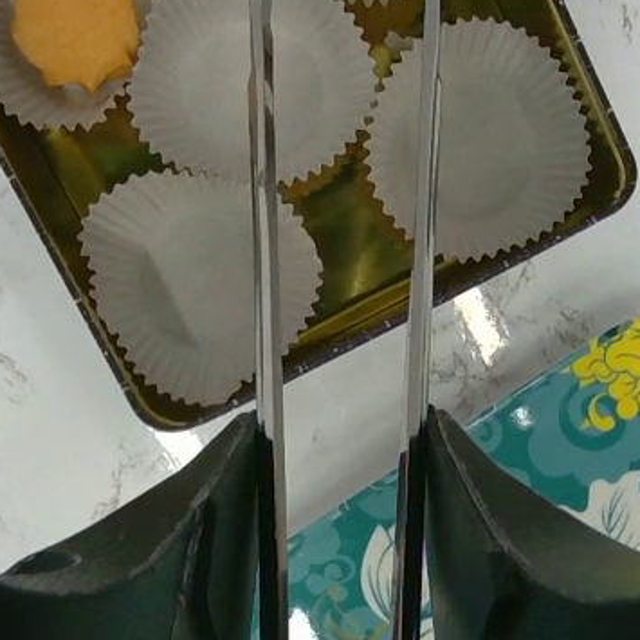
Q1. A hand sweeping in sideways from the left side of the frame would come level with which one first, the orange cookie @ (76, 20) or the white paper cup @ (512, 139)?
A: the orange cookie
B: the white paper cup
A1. A

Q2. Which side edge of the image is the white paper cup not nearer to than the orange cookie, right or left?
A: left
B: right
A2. A

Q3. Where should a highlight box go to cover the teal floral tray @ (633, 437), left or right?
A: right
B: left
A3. A

